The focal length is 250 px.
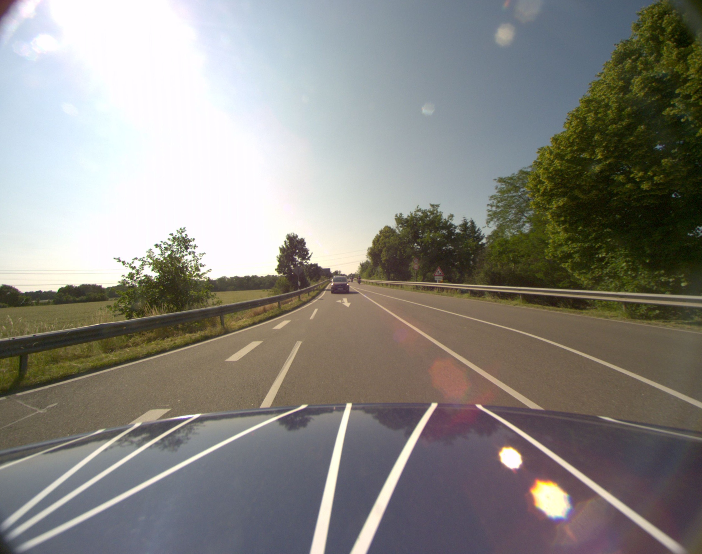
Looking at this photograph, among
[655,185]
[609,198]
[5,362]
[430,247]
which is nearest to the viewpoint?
[5,362]

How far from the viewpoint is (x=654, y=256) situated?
877cm

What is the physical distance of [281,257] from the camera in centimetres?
3174

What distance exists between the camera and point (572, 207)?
9411 millimetres

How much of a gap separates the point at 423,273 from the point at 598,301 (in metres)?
19.8

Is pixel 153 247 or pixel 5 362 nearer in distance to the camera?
pixel 5 362

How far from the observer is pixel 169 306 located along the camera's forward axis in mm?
9950

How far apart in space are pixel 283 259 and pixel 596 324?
2857 cm

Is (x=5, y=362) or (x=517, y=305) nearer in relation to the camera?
(x=5, y=362)

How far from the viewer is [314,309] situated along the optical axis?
12.5 metres

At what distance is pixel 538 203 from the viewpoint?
35.1 ft

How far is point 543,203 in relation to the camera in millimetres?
10444

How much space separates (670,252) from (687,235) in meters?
0.60

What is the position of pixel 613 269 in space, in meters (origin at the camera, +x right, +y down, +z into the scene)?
(9.80, -0.29, 9.50)

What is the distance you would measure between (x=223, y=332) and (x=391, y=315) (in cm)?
601

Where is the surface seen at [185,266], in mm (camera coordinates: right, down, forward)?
(-7254, -451, 10985)

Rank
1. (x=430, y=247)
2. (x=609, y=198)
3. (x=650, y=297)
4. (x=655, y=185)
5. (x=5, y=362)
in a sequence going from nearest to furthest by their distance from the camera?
(x=5, y=362) < (x=655, y=185) < (x=650, y=297) < (x=609, y=198) < (x=430, y=247)

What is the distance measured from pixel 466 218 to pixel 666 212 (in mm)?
52287

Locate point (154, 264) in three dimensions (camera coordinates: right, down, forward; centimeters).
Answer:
(-794, -49, 1010)

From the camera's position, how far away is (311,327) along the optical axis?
834cm

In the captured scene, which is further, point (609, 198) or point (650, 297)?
point (609, 198)

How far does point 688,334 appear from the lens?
20.6 ft

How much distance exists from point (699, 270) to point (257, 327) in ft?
47.7
